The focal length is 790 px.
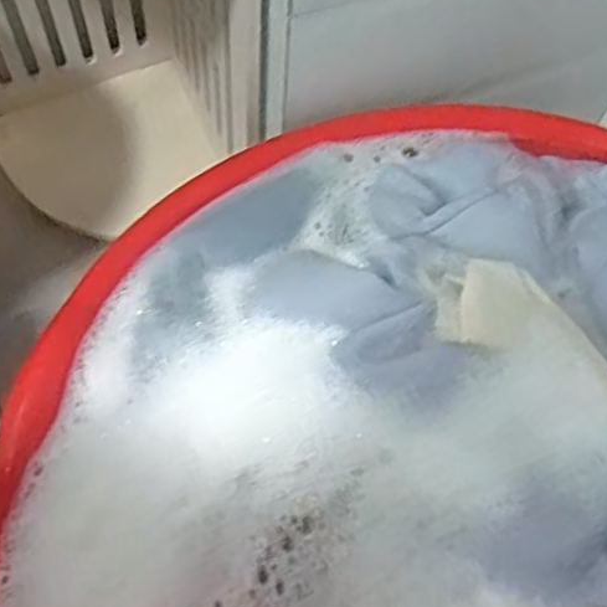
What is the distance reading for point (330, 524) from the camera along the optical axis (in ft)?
1.50

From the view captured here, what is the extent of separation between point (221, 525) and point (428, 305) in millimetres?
177

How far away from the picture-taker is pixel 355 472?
1.520ft

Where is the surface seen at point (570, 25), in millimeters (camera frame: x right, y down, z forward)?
(200, -210, 604)

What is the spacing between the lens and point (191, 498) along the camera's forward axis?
0.45 m

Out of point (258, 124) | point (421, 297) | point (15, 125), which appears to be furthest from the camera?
point (15, 125)

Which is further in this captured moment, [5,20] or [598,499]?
[5,20]

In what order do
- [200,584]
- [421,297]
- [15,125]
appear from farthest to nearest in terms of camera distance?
1. [15,125]
2. [421,297]
3. [200,584]

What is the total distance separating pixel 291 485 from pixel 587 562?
0.521 ft

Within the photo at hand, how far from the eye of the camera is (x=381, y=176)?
544 mm

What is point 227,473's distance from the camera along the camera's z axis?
45.4 centimetres

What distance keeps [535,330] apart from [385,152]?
16.0 cm

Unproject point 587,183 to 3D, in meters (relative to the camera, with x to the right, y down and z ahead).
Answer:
(0.191, -0.083, 0.550)

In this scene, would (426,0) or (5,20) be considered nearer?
(426,0)

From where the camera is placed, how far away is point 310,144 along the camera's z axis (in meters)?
0.55

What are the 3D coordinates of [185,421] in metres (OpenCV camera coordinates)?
(-0.069, 0.068, 0.461)

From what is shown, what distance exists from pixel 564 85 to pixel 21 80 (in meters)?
0.50

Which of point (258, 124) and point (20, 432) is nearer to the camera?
point (20, 432)

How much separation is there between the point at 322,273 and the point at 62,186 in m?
0.45

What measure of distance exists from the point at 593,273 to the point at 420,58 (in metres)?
0.19

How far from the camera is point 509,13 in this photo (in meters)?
0.55

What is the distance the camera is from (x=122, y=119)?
0.82 meters

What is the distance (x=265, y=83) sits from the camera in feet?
1.83
